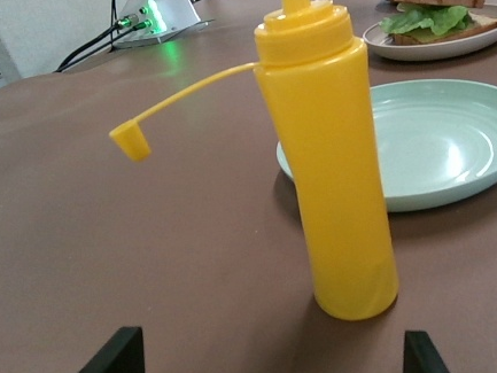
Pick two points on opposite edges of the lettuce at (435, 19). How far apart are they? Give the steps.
Actual span ≈ 11.6 cm
Opposite edges: (386, 18), (470, 20)
Span in pixels = √((470 - 386)² + (20 - 18)²) = 84 px
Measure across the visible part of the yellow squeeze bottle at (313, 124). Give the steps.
Actual span ≈ 3.9 cm
Opposite edges: (277, 130), (372, 117)
Span in pixels = √((372 - 277)² + (130 - 117)²) = 96 px
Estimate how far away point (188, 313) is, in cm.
25.7
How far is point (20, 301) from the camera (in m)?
0.300
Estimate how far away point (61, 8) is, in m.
1.198
